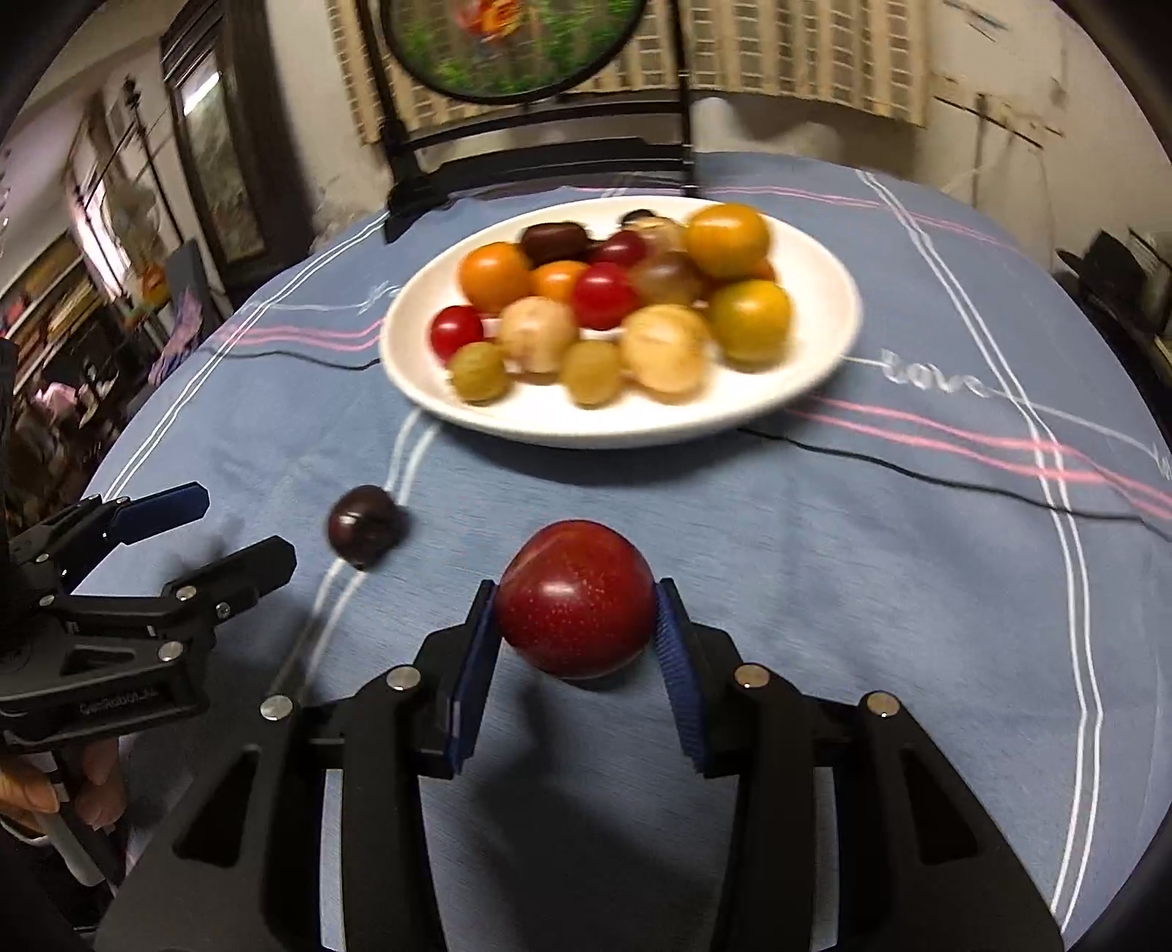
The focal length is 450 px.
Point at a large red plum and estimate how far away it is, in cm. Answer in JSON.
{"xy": [577, 597], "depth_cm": 9.8}
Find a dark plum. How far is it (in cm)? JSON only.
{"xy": [362, 523], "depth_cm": 15.3}
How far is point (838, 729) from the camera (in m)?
0.063
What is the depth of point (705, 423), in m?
0.141
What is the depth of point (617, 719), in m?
0.116
